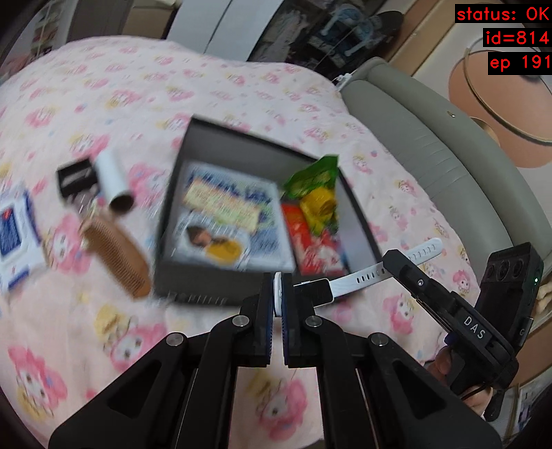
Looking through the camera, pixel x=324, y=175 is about 36cm away.
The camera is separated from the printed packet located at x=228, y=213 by 28cm.
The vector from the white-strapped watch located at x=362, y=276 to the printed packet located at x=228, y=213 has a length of 19cm.
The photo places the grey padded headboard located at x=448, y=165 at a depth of 62cm.
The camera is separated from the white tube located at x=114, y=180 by 22cm.
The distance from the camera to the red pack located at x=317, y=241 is 34cm.
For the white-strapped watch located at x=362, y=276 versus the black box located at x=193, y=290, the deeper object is the black box.
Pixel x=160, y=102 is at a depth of 41cm.
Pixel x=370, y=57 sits 110cm from the camera.
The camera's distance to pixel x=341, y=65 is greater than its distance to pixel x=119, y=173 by 136cm.
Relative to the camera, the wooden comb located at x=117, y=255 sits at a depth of 20cm.
